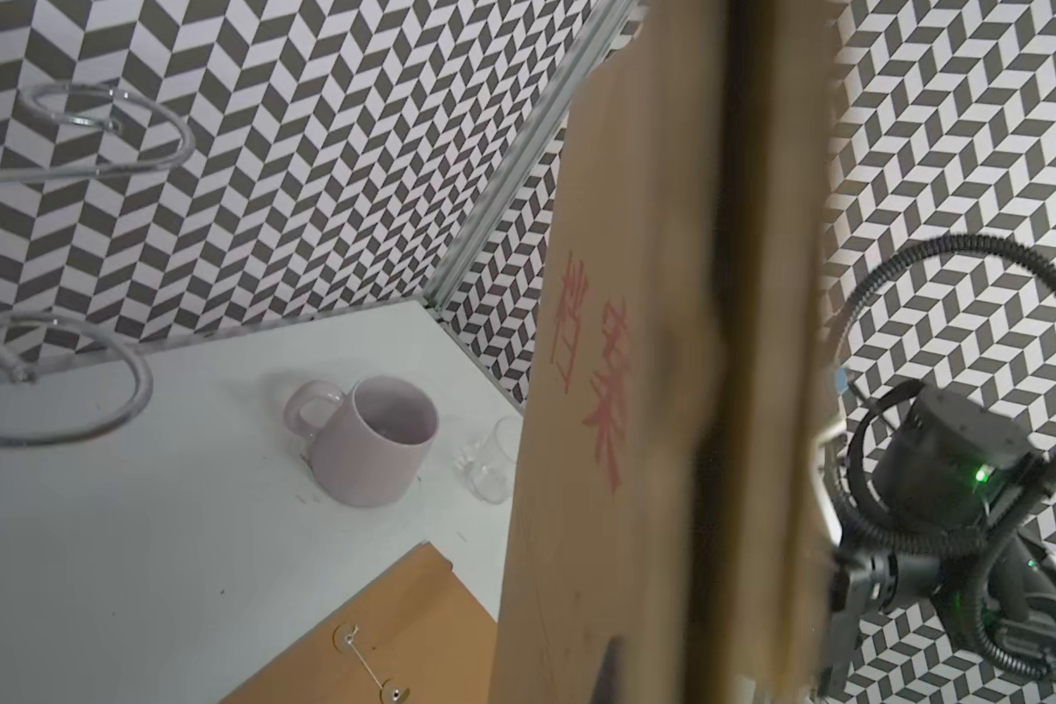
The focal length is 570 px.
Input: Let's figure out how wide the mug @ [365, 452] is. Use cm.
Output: 12.1cm.
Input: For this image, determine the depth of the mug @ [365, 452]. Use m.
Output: 0.541m.
